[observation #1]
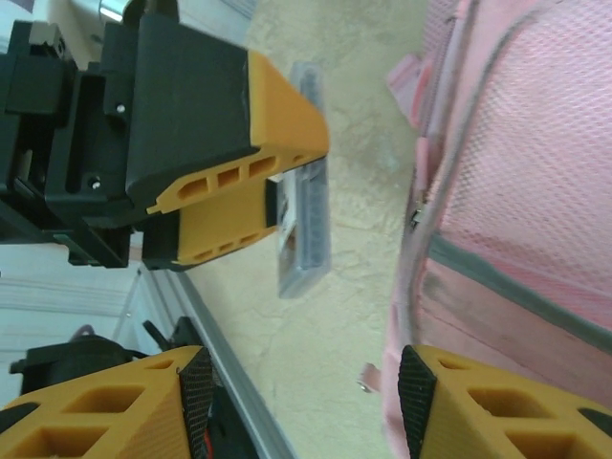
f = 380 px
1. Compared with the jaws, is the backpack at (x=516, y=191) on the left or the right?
right
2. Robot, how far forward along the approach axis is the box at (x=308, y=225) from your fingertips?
I'd say 0.042m.
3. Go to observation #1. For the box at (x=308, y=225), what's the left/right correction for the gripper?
It comes to 0.001m to the left.
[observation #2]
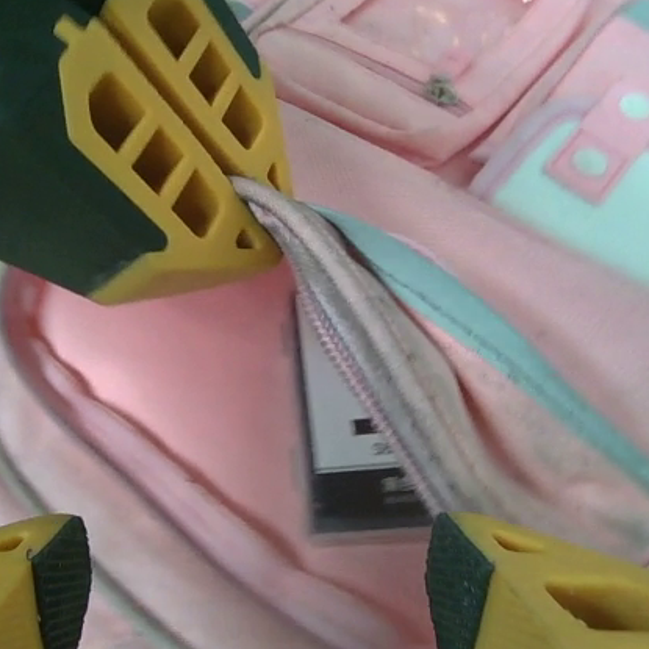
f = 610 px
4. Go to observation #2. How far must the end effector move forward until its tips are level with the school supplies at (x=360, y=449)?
About 0.077m, forward only.
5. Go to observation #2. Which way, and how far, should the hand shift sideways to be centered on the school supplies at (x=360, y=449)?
About 0.028m to the right.
